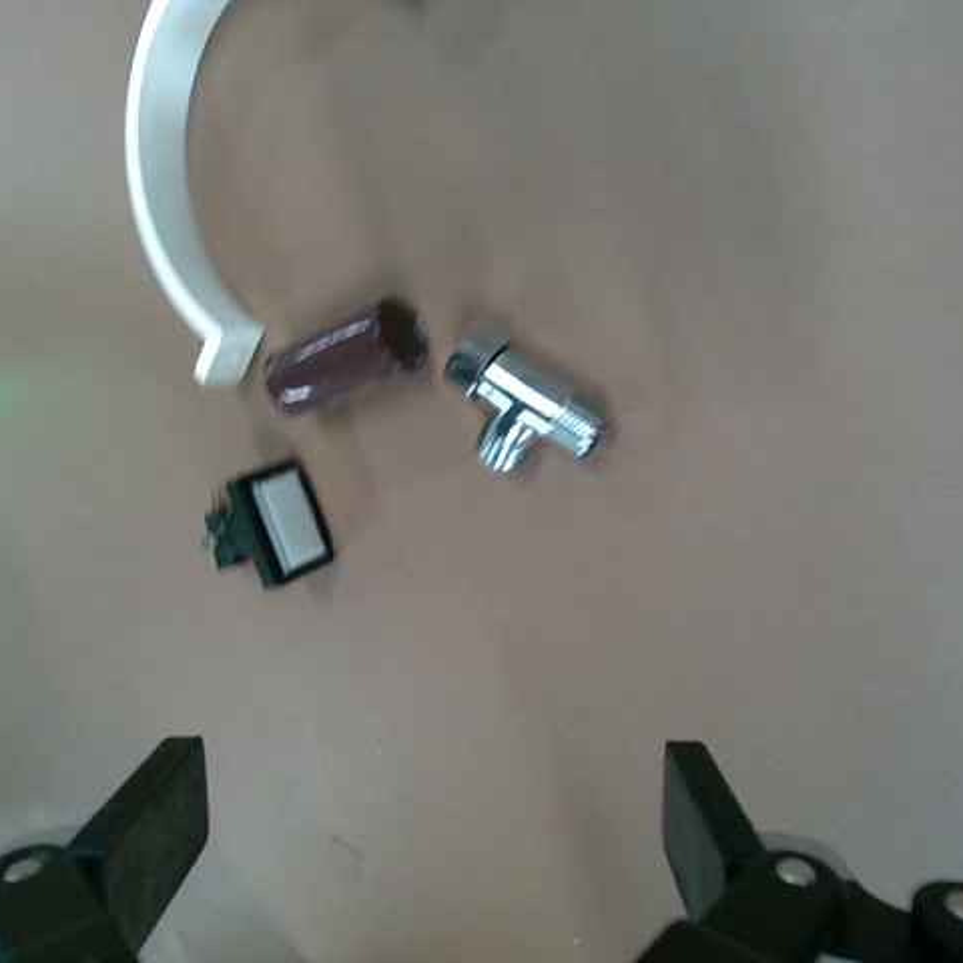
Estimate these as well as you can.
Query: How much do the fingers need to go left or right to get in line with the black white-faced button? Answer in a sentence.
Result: The arm's lateral step to align the jaws with the black white-faced button is 7.6 cm left.
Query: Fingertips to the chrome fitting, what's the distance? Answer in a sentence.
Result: The chrome fitting lies roughly 14.4 cm from the fingertips.
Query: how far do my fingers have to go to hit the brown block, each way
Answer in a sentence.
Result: The displacement from the fingertips to the brown block in the end-effector frame is 4.3 cm left, 9.9 cm up and 13.5 cm forward.
